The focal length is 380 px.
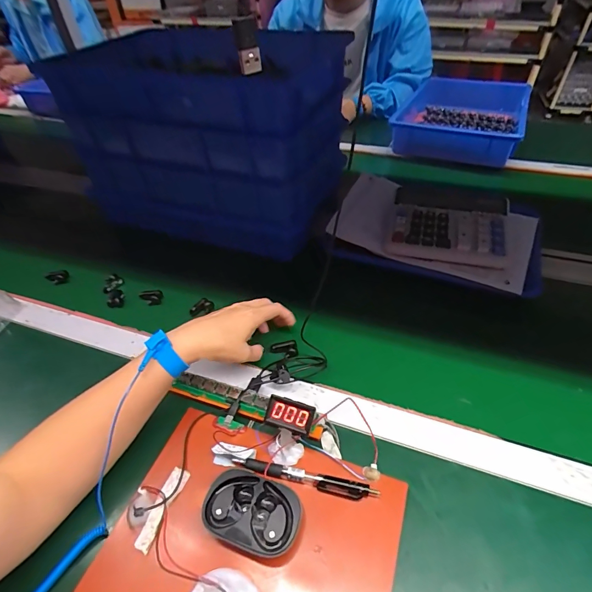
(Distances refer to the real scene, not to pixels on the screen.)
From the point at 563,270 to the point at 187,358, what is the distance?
576mm

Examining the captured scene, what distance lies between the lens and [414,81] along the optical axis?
108.5cm

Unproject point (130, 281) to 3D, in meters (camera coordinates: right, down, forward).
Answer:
(-0.272, -0.024, 0.617)

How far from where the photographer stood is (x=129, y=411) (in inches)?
14.92

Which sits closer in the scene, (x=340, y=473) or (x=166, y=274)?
(x=340, y=473)

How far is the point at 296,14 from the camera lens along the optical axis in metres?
1.126

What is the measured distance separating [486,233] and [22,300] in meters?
0.719

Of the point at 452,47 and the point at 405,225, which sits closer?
the point at 405,225

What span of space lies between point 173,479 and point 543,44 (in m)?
2.717

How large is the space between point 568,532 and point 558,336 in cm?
106.4

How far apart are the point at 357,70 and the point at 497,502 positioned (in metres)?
1.215

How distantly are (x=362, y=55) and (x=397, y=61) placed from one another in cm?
10.5

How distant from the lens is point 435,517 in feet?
1.185

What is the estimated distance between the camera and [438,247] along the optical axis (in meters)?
0.581

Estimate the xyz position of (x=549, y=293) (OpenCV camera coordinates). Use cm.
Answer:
(76.9, -0.8, 113.9)

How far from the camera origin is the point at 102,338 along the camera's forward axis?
0.533 meters

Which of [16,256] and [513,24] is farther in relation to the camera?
[513,24]

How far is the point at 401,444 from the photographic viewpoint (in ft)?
1.357

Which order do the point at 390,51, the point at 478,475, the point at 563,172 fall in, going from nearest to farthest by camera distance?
the point at 478,475
the point at 563,172
the point at 390,51

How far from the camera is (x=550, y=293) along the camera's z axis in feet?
3.738

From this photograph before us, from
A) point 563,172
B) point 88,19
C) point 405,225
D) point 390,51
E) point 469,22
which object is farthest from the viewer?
point 469,22

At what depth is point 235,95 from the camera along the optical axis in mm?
486

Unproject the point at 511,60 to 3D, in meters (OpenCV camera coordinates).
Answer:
(1.235, -1.352, 2.150)
